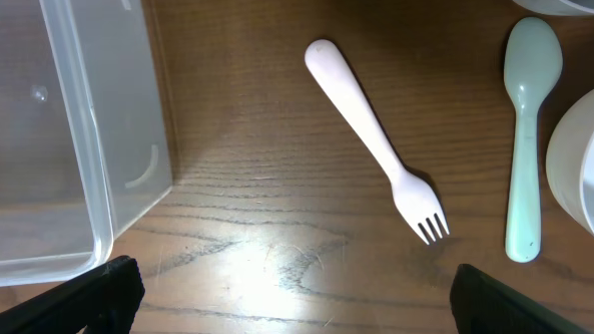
**Question:** How much distance separates the camera from the surface at (173, 78) (millimeters)?
**Answer:** Somewhere near 219 millimeters.

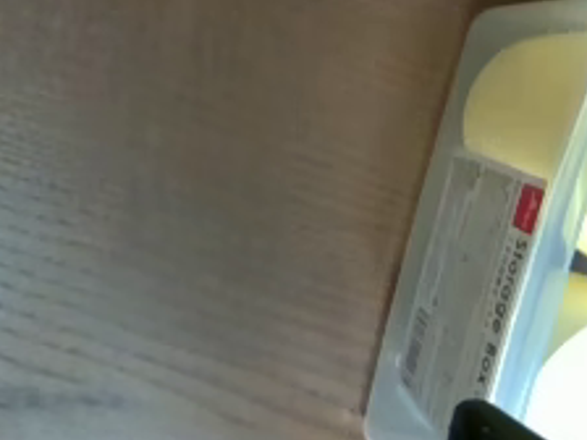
**Question:** How much distance separates the camera from the surface at (24, 176) (millimeters)?
**Answer:** Somewhere near 271 millimeters.

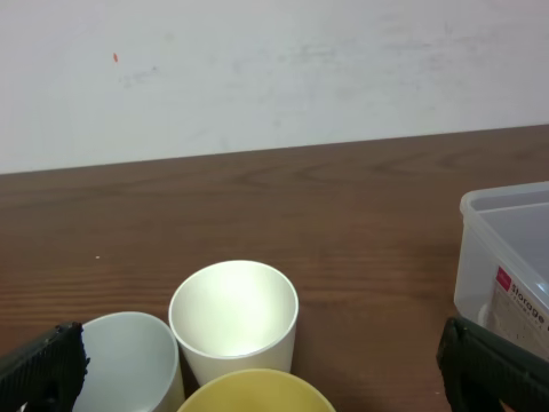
**Question:** How much distance separates the camera from the surface at (181, 327) (millimeters)?
**Answer:** Somewhere near 219 millimeters.

